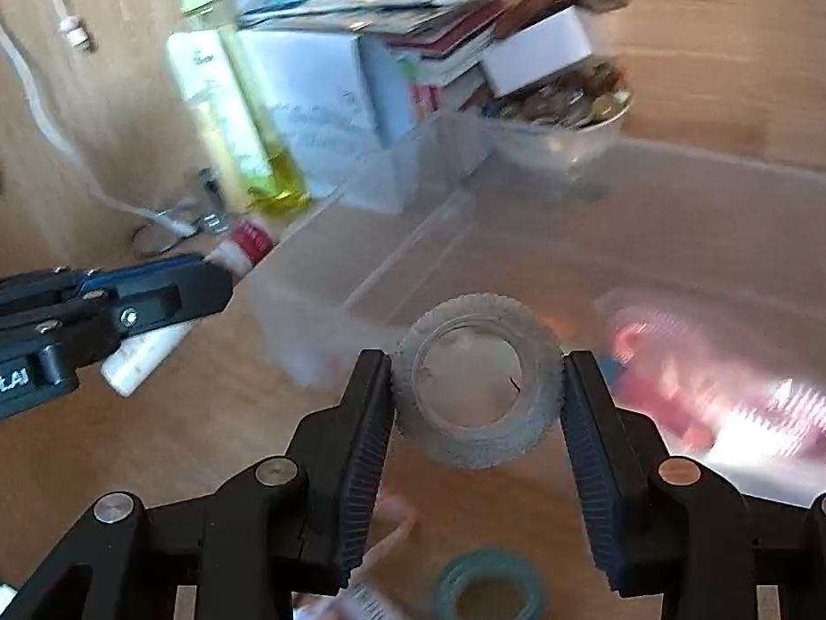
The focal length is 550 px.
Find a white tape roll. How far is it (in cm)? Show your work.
Pixel: (470, 448)
Edges: (477, 294), (477, 468)
Apparent size = 468 - 294 = 174 px
True size: about 3.8 cm
Distance from the camera = focal length * true size / apparent size = 550 * 3.8 / 174 = 12.0 cm
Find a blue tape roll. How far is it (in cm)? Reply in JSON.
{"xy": [489, 564], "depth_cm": 16.8}
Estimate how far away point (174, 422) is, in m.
0.259
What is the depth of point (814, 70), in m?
0.314
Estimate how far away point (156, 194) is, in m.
0.443
